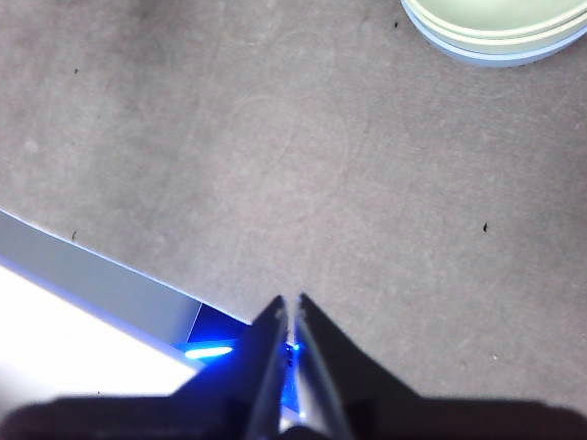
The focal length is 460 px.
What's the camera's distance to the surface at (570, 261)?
30.1cm.
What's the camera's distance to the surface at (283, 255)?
36.1cm.
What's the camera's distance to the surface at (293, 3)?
38.1cm.
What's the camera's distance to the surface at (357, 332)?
33.7cm.
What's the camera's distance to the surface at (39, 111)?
45.3cm.
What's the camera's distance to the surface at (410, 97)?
34.4cm.
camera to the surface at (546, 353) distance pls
29.9cm.
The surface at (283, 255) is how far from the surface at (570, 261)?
19.7cm.
